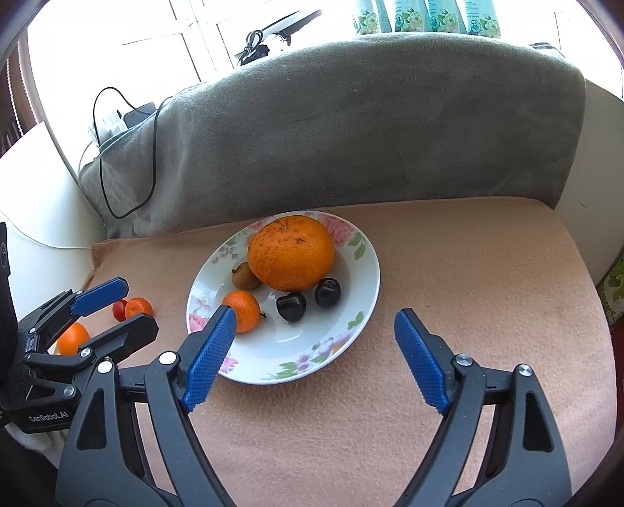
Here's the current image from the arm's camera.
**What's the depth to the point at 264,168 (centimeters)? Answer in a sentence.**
Seen from the camera, the point at 264,168 lies at a depth of 23.0 cm.

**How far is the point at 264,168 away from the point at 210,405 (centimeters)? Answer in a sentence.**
A straight line from the point at 264,168 to the point at 210,405 would be 23.0 cm long.

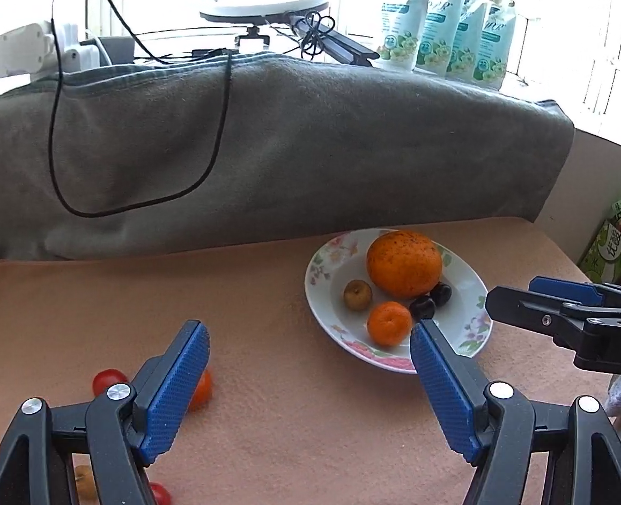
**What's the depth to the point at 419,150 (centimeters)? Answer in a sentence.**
Seen from the camera, the point at 419,150 lies at a depth of 31.9 cm.

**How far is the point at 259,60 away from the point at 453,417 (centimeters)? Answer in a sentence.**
A straight line from the point at 259,60 to the point at 453,417 would be 28.4 cm long.

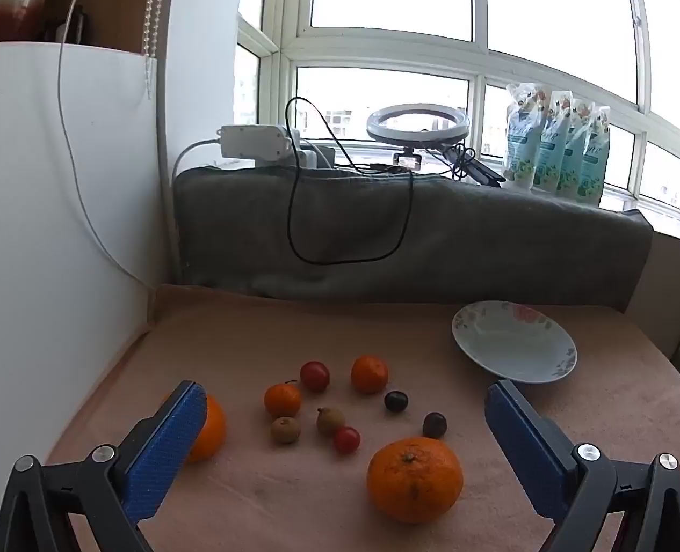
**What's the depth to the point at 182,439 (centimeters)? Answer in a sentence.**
Seen from the camera, the point at 182,439 lies at a depth of 8.5 cm.

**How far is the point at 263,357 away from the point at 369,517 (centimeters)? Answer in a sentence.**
A straight line from the point at 263,357 to the point at 369,517 would be 23.0 cm long.

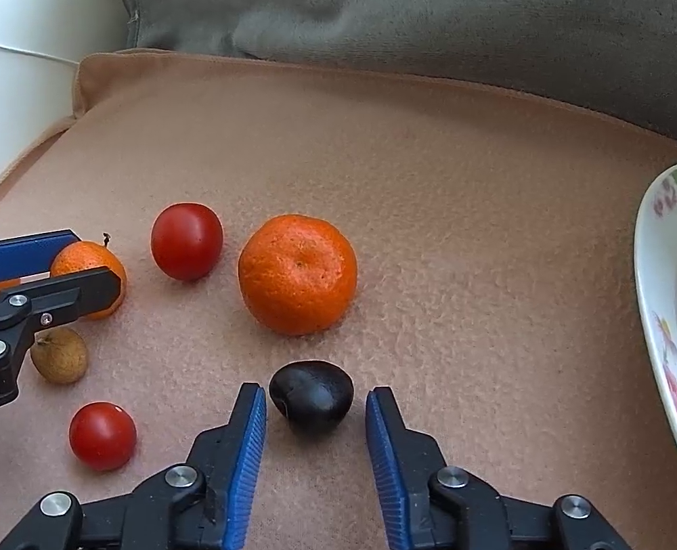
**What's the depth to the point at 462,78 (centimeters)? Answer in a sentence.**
Seen from the camera, the point at 462,78 lies at a depth of 20.1 cm.

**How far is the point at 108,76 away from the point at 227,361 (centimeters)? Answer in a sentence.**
A straight line from the point at 108,76 to the point at 227,361 would be 30.4 cm long.

